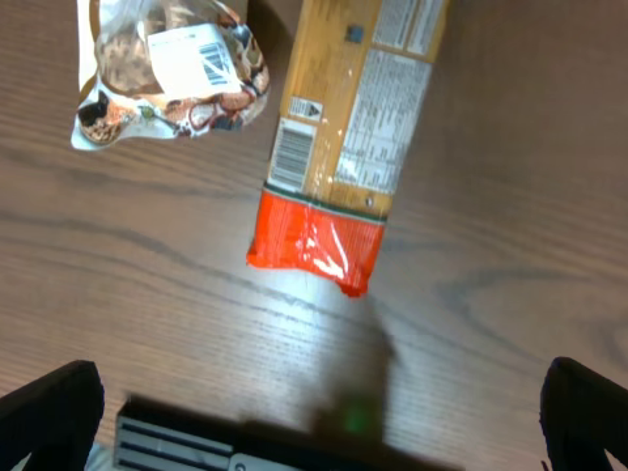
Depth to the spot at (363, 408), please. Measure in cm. About 35.2 cm from the camera.
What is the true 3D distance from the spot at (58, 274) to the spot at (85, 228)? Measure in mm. 50 mm or so.
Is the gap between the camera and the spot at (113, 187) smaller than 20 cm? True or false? False
